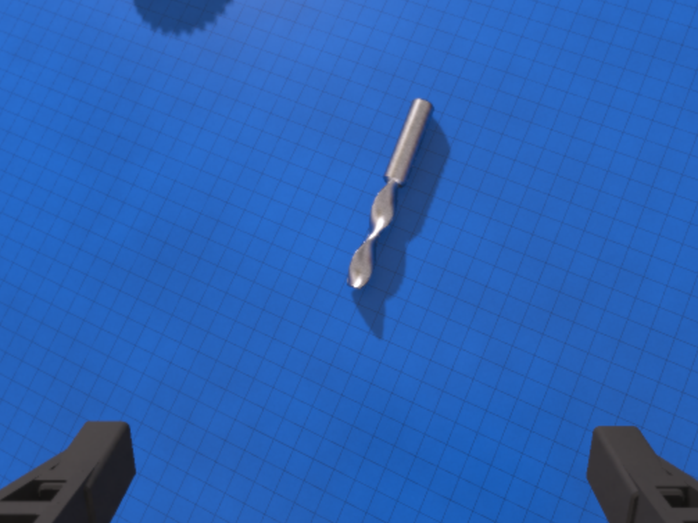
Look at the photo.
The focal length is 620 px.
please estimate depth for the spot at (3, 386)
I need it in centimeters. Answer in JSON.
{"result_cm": 26.0}
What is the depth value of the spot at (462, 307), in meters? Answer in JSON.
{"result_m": 0.237}
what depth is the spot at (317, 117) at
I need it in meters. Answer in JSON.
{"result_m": 0.262}
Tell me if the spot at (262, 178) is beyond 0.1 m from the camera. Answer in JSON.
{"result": true}
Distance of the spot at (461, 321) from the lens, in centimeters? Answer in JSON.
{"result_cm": 23.6}
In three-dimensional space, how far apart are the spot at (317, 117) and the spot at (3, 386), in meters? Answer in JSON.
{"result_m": 0.172}
